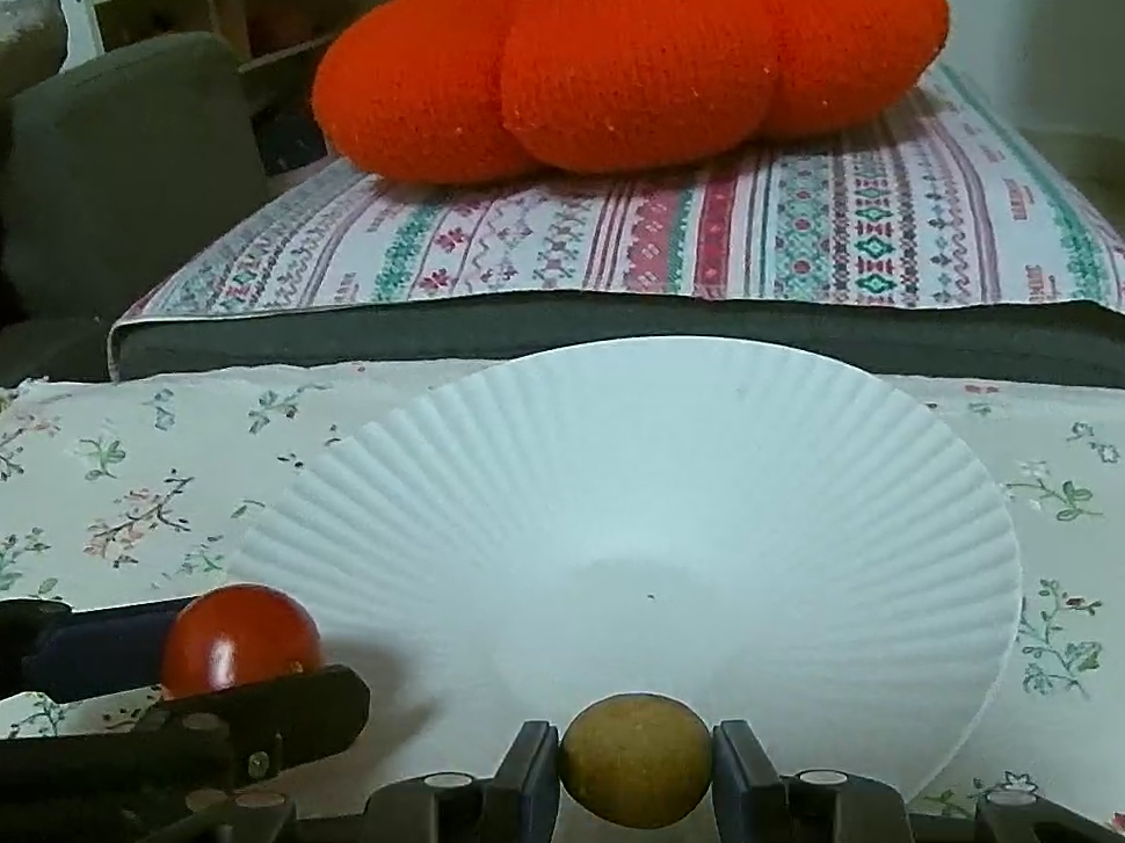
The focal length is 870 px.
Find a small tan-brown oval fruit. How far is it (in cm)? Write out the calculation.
Pixel: (636, 761)
Edge pixels: (634, 829), (638, 694)
Span in the image = √((638 - 634)² + (829 - 694)²) = 135 px
True span ≈ 2.2 cm
Depth = focal length × true span / span in the image = 870 × 2.2 / 135 = 14.2 cm
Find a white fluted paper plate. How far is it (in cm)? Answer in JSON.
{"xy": [641, 498], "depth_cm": 27.5}
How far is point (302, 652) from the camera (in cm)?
17.0
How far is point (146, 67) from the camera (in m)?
0.456
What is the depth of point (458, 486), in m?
0.276
